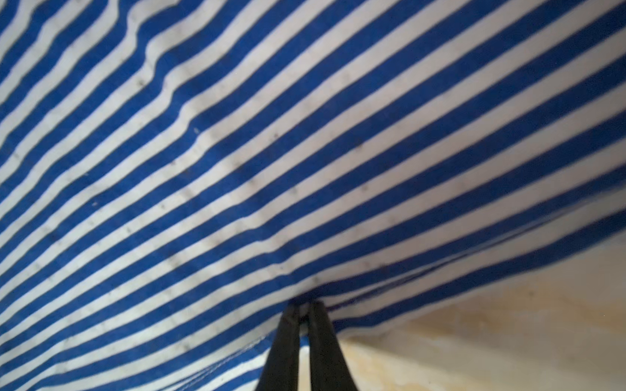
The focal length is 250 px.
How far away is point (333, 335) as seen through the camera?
0.258ft

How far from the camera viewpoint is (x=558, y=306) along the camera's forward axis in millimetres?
84

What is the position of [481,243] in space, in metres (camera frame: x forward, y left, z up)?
(0.081, -0.052, -0.014)

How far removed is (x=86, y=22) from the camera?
75 millimetres

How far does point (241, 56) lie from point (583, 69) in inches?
3.51

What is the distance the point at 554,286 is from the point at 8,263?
0.220 meters

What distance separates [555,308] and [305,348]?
8.4cm

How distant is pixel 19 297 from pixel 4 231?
32 millimetres

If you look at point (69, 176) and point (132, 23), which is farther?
point (69, 176)

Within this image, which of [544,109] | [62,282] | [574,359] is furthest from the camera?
[62,282]

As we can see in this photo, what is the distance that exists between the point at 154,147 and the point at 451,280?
0.110 meters

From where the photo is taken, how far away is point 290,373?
0.066 meters

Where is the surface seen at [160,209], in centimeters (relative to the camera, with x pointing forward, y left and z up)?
(9.5, 5.9, -0.5)

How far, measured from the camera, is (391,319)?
9.3 cm

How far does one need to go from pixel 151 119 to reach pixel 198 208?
33 mm

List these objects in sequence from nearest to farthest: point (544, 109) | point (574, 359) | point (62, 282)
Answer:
point (544, 109) < point (574, 359) < point (62, 282)

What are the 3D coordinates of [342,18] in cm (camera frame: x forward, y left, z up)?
(6.6, -0.8, 4.5)

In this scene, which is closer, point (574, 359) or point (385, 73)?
point (385, 73)

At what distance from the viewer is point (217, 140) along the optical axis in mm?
82

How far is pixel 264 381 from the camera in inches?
2.48

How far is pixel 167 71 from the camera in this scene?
0.077 m

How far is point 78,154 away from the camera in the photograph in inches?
3.65

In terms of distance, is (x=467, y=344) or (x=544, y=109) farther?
(x=467, y=344)
